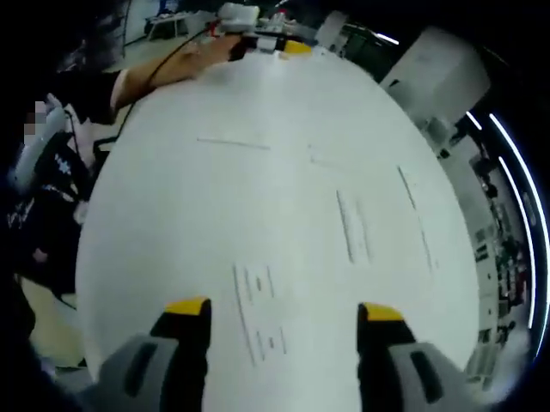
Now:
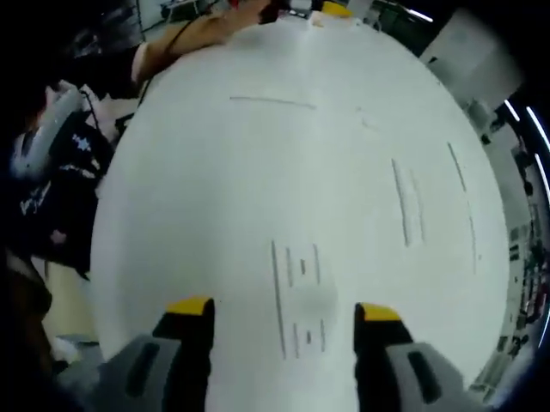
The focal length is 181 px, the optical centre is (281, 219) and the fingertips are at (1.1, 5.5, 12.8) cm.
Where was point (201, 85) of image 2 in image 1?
[173, 123]
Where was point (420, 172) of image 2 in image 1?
[366, 198]
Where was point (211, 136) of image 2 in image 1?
[181, 175]
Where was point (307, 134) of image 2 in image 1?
[260, 173]
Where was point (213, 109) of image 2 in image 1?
[182, 149]
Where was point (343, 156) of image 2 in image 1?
[291, 192]
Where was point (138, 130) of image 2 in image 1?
[117, 161]
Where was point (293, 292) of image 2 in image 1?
[253, 304]
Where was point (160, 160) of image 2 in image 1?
[137, 193]
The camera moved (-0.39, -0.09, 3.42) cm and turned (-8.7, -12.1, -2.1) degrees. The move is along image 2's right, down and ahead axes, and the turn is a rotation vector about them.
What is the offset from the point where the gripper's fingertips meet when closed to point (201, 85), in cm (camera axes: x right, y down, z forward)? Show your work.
Match in image 1: (173, 123)
Lens distortion: too large to triangulate
Depth ≈ 16.3 cm
Right of the camera ≈ -10.1 cm
Down from the camera ≈ -16.8 cm
From the fingertips = (right, down, depth) - fingertips = (-10.1, -16.8, 16.3) - (1.1, 5.5, 12.8) = (-11.2, -22.3, 3.5) cm
Between the fingers? no
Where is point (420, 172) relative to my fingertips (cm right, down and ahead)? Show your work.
Match in image 1: (366, 198)
Lens distortion: too large to triangulate
Depth ≈ 18.4 cm
Right of the camera ≈ 18.7 cm
Down from the camera ≈ -6.4 cm
From the fingertips = (right, down, depth) - fingertips = (18.7, -6.4, 18.4) - (1.1, 5.5, 12.8) = (17.6, -11.9, 5.6) cm
Between the fingers? no
